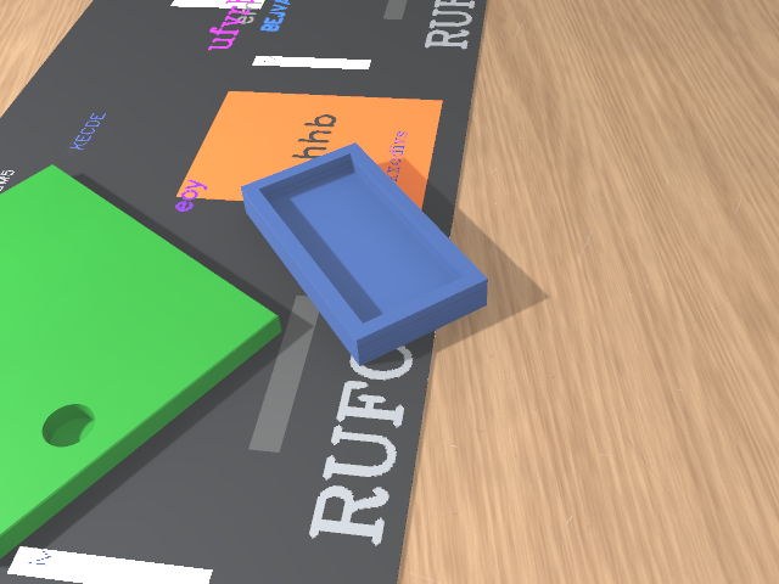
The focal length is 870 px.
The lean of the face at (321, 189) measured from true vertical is 89°.
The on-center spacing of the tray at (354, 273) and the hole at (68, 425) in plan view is 129 mm.
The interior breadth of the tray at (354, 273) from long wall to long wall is 44 mm.
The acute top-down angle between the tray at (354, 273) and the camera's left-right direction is 60°.
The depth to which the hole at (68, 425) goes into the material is 8 mm.
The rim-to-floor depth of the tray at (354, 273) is 9 mm.
